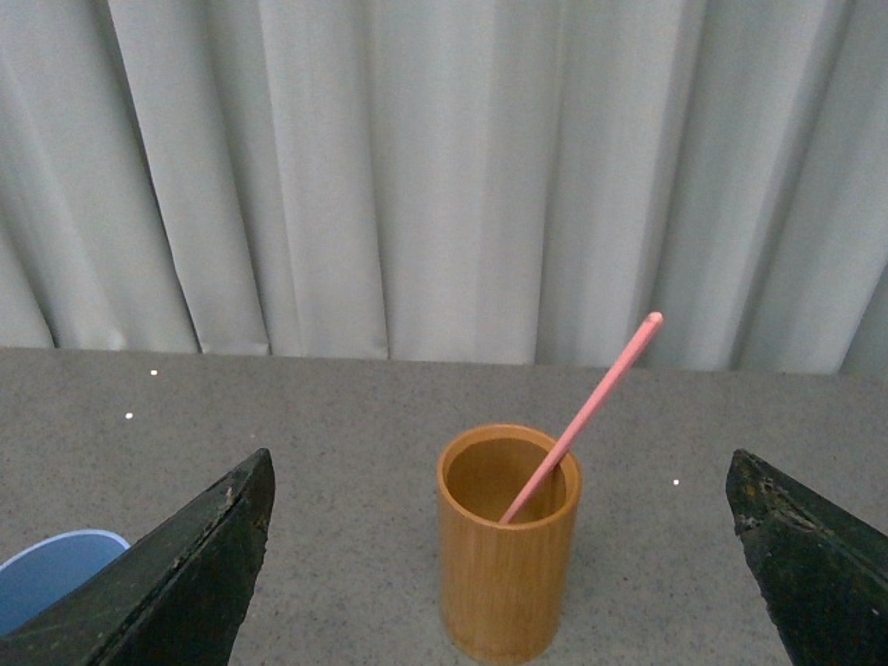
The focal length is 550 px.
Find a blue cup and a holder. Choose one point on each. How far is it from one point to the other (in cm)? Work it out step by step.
Blue cup: at (56, 569), depth ≈ 28.4 cm
Holder: at (509, 554), depth ≈ 28.4 cm
Gap across the image ≈ 23.5 cm
Depth gap = 28.4 − 28.4 = 0.0 cm
Straight-line distance = √(gap across the image² + depth gap²) = √(23.5² + 0.0²) = 23.5 cm
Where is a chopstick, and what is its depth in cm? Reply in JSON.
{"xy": [591, 410], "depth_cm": 30.2}
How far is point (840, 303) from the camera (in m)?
0.589
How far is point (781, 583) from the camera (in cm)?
8.5
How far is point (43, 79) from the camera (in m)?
0.495
